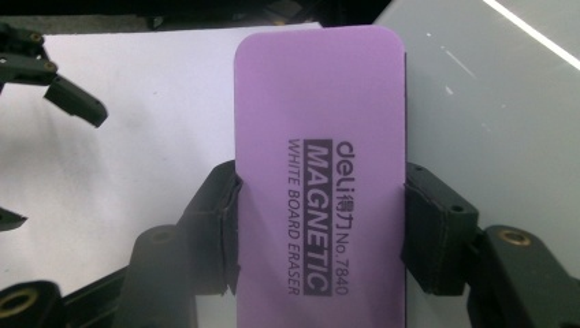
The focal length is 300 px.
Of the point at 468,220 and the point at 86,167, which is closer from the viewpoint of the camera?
the point at 468,220

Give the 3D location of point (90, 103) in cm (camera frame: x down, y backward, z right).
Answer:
(-4.5, -21.7, -14.6)

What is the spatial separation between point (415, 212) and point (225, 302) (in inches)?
5.64

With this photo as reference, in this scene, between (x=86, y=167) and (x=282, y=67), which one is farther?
(x=86, y=167)

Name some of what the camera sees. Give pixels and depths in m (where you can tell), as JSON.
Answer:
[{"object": "board", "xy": [506, 123]}, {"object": "eraser", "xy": [318, 157], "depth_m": 0.086}]

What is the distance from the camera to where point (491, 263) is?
0.06 m

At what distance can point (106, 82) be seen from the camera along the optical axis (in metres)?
0.30

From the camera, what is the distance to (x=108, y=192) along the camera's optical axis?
0.25 metres

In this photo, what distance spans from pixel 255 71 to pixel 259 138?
2.0 cm

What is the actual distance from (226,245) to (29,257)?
21.7 centimetres

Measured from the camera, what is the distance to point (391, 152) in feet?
0.27

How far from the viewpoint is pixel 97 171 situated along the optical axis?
9.97 inches

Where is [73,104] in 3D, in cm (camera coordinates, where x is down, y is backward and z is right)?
(-4.4, -21.7, -15.9)

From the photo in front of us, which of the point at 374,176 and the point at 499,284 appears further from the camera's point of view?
the point at 374,176

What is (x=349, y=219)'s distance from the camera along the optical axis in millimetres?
86

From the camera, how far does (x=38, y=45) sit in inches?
8.20

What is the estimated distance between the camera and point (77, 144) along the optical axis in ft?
0.85

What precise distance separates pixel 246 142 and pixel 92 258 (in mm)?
199
